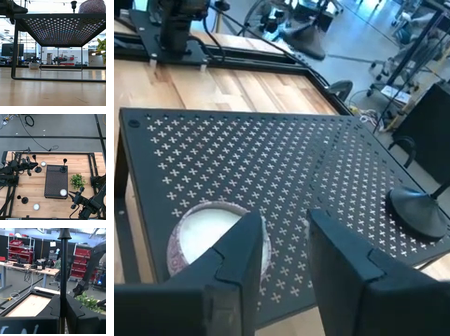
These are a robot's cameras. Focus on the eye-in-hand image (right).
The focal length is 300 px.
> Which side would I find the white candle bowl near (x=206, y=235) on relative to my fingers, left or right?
left
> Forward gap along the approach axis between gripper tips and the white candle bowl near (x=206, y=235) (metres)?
0.064
